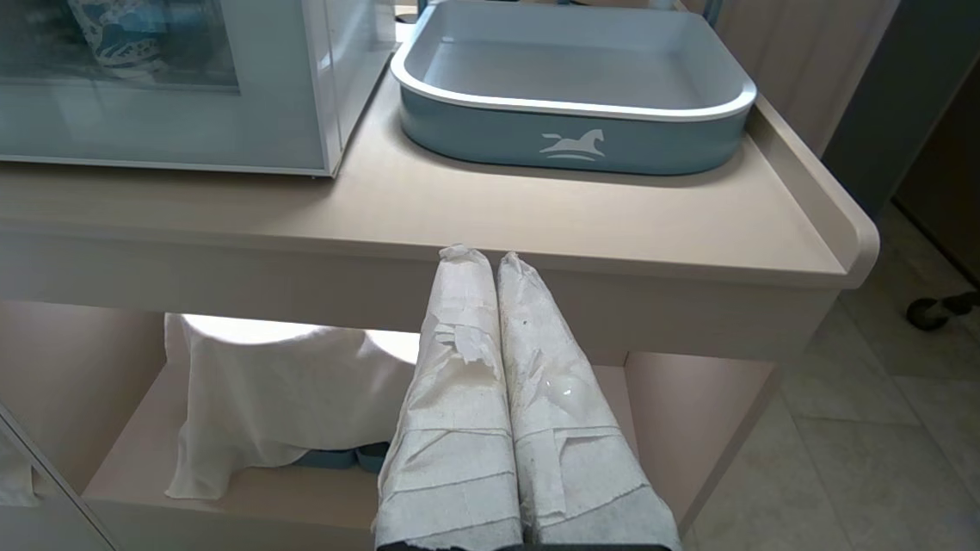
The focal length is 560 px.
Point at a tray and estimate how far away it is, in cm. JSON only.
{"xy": [556, 87], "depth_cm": 65.8}
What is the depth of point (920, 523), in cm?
123.3
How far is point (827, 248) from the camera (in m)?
0.434
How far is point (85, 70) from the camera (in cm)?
42.9
